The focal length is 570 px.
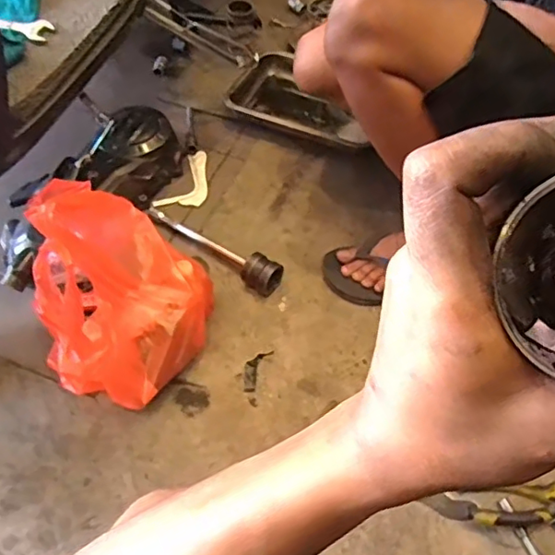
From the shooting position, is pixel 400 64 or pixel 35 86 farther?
pixel 35 86

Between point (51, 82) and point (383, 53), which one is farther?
point (51, 82)

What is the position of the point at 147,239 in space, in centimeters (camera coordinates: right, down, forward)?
(-18.9, -5.6, 83.2)

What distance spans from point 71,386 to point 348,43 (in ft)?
1.919

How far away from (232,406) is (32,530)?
296mm

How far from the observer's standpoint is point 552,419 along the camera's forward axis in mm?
163

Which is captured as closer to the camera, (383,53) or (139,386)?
(383,53)

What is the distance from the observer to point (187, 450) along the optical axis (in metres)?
0.788

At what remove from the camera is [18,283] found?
87.0 centimetres

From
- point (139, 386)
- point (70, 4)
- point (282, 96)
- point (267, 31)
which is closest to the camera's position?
point (139, 386)

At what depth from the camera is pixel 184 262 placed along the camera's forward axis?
0.833 meters

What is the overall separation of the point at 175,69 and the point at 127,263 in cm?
64.7

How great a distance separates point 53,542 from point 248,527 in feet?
1.999

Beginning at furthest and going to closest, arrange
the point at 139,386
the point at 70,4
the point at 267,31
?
the point at 267,31
the point at 70,4
the point at 139,386

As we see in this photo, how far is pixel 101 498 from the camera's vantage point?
0.740m

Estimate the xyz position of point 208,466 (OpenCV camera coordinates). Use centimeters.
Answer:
(-9.3, 25.6, 77.2)

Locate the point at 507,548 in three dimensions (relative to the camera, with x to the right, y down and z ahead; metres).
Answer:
(0.288, 0.339, 0.712)

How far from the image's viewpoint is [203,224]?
0.997 metres

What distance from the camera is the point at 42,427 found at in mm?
787

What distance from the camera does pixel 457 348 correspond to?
157 mm

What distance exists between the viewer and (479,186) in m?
0.148

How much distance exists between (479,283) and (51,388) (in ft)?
2.569
